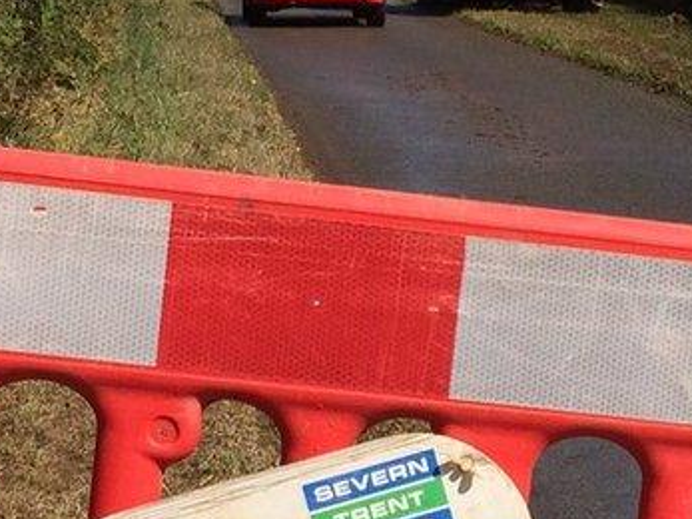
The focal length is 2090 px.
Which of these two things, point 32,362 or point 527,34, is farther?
point 527,34

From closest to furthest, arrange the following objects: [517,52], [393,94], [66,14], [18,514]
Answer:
1. [18,514]
2. [66,14]
3. [393,94]
4. [517,52]

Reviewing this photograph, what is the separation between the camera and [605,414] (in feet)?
9.19

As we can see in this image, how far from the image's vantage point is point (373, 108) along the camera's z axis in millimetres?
18006

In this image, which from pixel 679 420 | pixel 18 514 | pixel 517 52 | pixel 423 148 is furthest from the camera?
pixel 517 52

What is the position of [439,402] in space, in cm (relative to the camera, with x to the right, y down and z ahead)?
(13, 19, 281)

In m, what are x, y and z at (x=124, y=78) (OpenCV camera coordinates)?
(-1.47, -1.21, 14.27)

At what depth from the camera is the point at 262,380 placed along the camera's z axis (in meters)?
2.83

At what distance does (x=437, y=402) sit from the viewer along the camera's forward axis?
2.81 m

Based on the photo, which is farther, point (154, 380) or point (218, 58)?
point (218, 58)

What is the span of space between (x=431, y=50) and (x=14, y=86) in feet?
48.1

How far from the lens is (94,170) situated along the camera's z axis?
2.82 meters

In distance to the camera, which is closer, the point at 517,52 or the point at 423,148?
the point at 423,148

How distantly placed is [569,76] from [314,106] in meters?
4.22

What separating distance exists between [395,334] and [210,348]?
0.25 metres

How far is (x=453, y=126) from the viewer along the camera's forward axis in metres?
16.6

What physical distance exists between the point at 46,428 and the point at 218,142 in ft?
21.3

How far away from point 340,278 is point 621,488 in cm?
393

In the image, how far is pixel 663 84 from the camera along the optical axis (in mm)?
20146

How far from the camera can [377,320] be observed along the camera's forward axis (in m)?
2.80

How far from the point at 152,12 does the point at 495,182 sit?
9.50 m

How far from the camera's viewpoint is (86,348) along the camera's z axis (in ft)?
9.31

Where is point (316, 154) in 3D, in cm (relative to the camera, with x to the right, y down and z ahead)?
(-20, -72, 1447)
